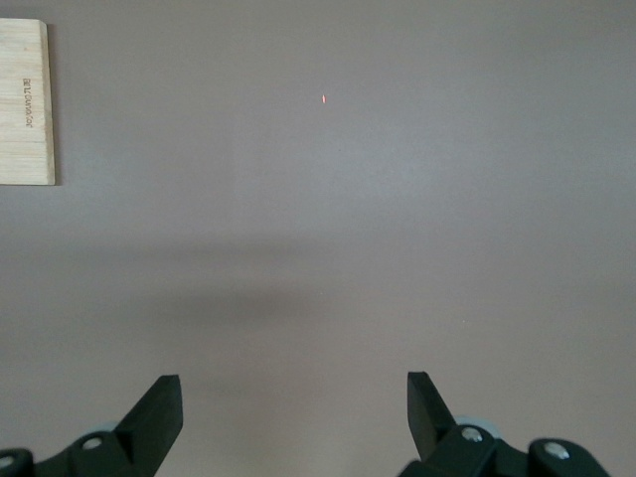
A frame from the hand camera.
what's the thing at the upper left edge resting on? a plain grey surface
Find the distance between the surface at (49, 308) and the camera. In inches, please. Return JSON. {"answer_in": 24.0}
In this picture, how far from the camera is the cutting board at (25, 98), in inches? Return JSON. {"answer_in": 21.9}
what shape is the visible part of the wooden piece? rectangular
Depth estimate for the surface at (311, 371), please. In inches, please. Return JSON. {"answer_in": 24.4}
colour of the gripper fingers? black
